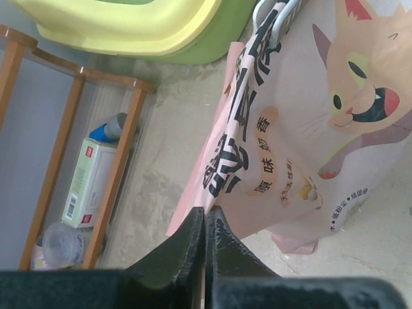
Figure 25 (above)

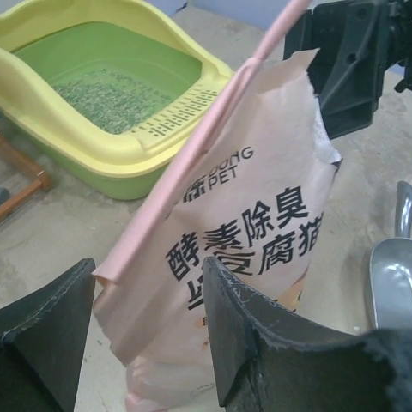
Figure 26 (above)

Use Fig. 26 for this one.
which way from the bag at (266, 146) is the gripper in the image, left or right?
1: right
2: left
2
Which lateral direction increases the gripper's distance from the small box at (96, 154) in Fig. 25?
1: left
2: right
2
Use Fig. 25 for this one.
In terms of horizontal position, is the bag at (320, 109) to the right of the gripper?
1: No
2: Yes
2
